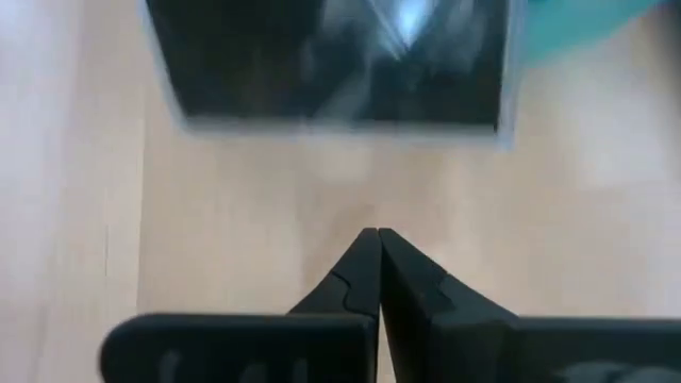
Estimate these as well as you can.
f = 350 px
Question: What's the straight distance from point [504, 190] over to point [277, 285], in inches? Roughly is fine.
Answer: About 6 inches.

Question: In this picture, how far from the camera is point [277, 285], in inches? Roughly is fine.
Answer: Approximately 8 inches.

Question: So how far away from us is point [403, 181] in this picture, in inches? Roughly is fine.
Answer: Close to 8 inches.

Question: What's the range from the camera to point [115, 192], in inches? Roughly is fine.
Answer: 8 inches.

